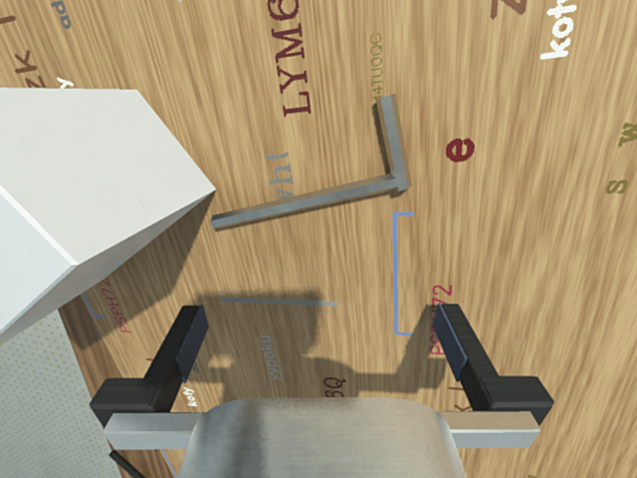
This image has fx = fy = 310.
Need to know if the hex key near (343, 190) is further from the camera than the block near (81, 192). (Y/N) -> Y
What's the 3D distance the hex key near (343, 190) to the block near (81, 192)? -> 3.2 in
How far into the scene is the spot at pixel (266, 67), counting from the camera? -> 4.3 in
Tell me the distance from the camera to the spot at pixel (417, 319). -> 5.5 in
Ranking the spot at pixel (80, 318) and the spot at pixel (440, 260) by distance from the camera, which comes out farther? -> The spot at pixel (80, 318)
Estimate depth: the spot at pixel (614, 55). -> 3.5 in
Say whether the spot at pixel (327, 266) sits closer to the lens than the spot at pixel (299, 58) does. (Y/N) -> N
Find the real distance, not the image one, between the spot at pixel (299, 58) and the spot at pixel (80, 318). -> 8.0 in
